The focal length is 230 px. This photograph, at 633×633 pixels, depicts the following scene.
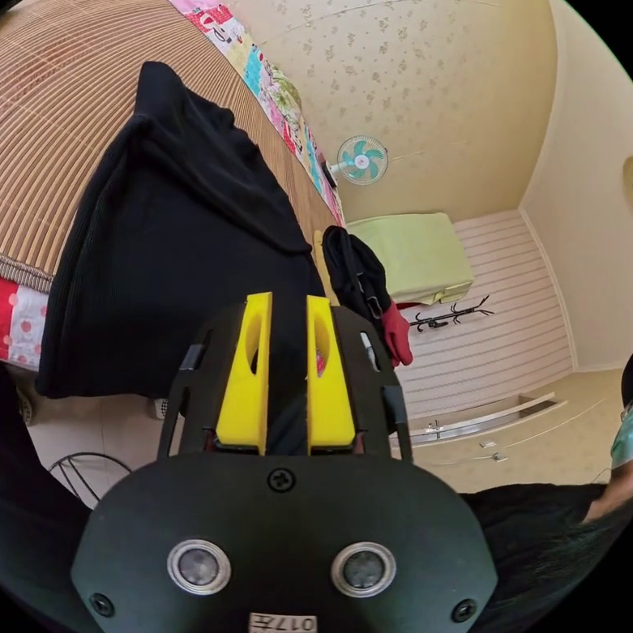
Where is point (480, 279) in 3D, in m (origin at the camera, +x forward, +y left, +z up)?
(2.807, -2.347, 0.492)

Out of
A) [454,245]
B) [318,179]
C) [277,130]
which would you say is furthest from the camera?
[454,245]

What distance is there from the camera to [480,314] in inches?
107.70

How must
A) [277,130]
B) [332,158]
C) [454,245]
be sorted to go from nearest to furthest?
[277,130] → [332,158] → [454,245]

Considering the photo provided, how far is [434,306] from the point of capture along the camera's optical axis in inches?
114.39

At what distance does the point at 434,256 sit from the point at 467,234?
96.1cm

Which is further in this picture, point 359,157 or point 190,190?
point 359,157

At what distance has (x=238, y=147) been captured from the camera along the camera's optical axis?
1.464ft

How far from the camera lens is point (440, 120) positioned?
1.53m

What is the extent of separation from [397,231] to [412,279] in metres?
0.68

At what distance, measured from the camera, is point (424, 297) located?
2784mm

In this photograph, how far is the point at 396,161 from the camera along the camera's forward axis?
2.03m

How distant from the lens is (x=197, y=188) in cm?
28.3

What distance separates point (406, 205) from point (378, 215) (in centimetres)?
40.5

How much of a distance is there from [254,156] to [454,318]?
306.5cm

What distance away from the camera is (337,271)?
921 millimetres

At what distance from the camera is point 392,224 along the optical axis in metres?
2.83

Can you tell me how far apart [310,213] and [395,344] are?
28.68 inches

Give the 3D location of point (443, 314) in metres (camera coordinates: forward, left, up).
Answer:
(2.854, -1.715, 0.017)

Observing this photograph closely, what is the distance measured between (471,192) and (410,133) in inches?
55.38

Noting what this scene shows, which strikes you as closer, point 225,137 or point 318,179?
point 225,137

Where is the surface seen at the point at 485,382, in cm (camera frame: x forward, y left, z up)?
(255.4, -225.5, -89.4)

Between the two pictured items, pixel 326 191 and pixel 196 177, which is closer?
pixel 196 177
